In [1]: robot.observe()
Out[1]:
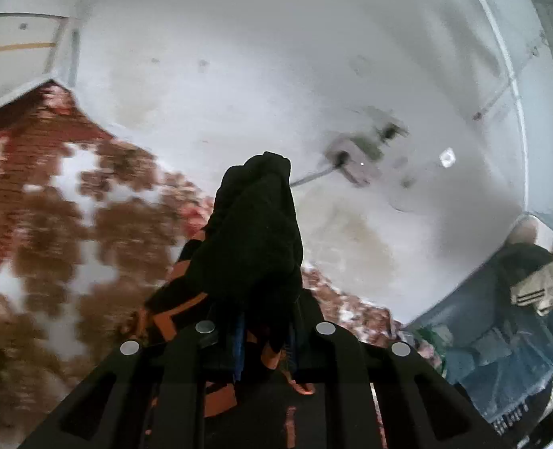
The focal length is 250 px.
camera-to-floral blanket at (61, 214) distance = 35 centimeters.
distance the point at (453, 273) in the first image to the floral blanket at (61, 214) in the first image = 168 centimeters.
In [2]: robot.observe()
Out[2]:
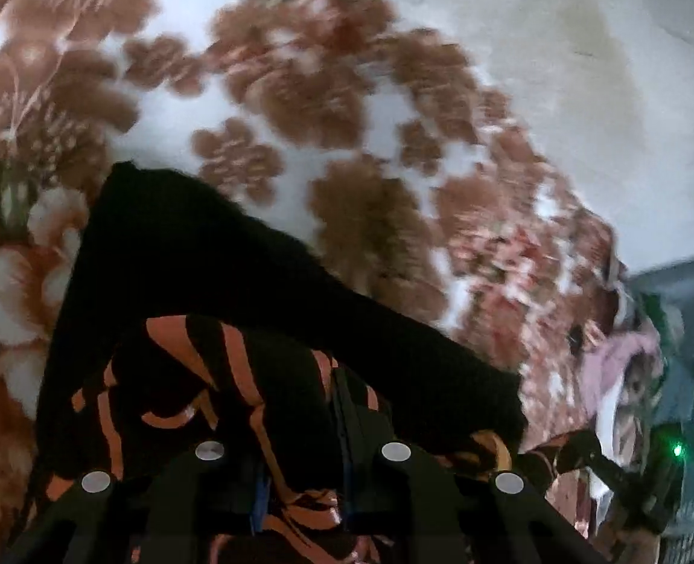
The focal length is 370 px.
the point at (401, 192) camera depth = 45 centimeters.
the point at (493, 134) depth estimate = 59 centimeters.
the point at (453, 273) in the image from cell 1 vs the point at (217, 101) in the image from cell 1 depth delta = 54 centimeters.
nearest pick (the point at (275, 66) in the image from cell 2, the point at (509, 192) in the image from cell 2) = The point at (275, 66) in the image from cell 2.
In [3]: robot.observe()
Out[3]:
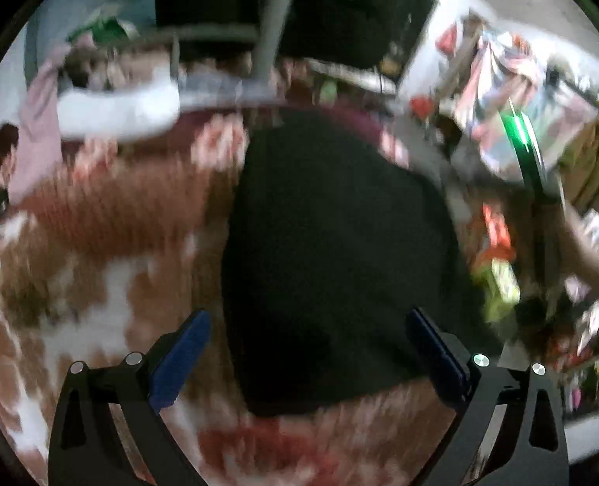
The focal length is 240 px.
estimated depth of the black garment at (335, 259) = 19 centimeters.
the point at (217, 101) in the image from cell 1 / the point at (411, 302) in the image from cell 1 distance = 138 centimeters.
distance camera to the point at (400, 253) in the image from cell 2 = 42 centimeters.
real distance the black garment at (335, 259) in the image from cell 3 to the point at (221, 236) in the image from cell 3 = 16 centimeters.
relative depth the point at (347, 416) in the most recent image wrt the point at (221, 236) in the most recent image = -10 centimeters.
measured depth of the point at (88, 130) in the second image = 21 centimeters.
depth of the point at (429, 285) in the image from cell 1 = 116 centimeters.
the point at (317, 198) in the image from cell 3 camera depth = 21 centimeters.
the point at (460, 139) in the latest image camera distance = 203 centimeters.
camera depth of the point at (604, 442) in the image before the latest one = 84 centimeters.
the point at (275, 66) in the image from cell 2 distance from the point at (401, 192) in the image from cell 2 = 21 centimeters.
